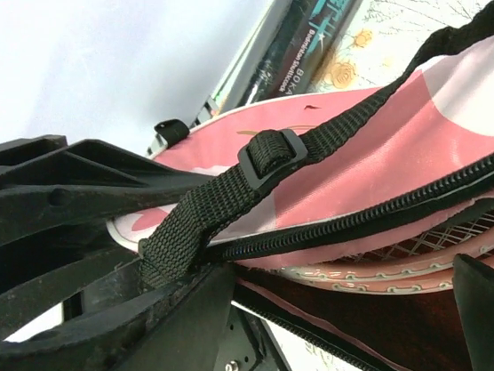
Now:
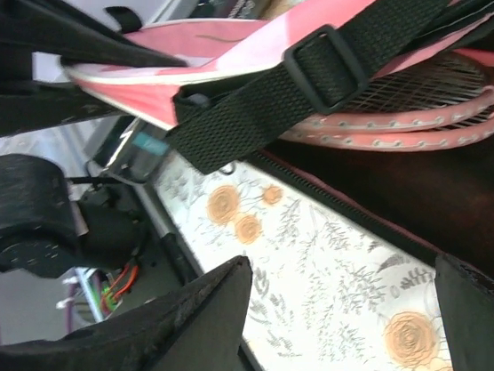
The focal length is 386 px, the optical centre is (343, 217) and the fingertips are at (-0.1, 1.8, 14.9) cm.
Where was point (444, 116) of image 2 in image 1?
[489, 243]
